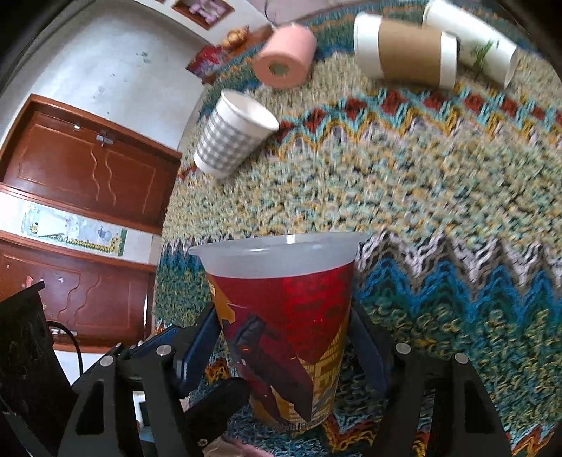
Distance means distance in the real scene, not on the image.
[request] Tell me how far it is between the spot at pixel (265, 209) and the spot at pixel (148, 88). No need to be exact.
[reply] 250 centimeters
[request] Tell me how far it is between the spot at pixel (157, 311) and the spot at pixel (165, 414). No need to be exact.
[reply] 29 centimeters
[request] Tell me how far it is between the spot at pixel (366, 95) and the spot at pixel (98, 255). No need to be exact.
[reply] 206 centimeters
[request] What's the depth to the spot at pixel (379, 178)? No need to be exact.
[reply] 13 centimeters
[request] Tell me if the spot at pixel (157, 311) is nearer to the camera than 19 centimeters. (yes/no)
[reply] no
